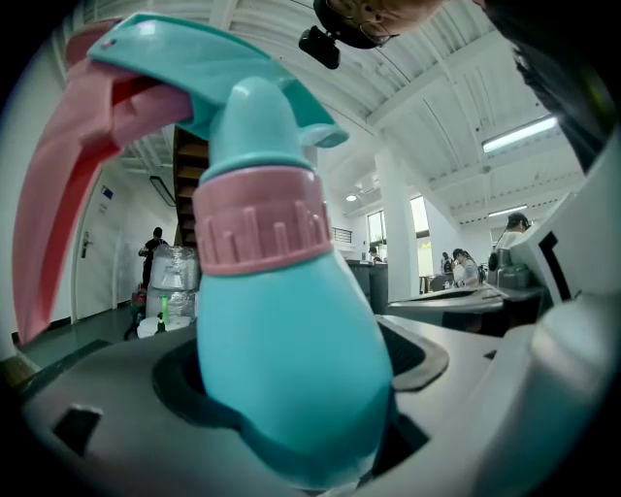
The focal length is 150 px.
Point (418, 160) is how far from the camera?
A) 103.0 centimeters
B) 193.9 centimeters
B)
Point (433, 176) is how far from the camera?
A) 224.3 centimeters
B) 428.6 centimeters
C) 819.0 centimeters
A)
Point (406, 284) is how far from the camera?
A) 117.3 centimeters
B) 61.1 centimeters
A)
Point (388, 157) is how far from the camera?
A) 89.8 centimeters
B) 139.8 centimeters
B)
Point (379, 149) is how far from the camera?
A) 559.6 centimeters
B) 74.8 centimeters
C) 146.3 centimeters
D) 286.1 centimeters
C)
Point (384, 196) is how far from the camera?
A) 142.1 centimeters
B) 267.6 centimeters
A)
